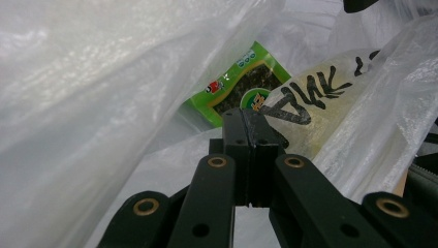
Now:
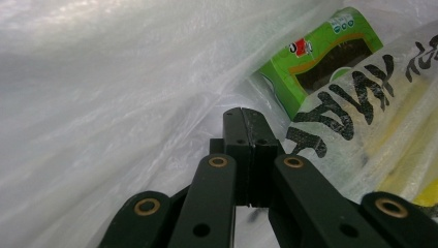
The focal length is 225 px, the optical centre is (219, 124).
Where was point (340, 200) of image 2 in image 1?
on the gripper
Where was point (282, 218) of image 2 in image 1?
on the gripper
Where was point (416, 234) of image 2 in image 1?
on the gripper
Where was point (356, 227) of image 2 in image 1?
on the gripper
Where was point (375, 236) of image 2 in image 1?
on the gripper
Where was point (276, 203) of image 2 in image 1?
on the gripper
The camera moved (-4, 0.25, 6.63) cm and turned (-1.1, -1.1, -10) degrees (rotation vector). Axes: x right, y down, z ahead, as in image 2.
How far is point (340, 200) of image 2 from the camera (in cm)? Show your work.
Same point in image 1: it moves with the camera, so can't triangulate
Depth by eye ≈ 5.7 cm
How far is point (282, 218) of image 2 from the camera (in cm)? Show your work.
Same point in image 1: it moves with the camera, so can't triangulate
Depth by eye ≈ 7.1 cm
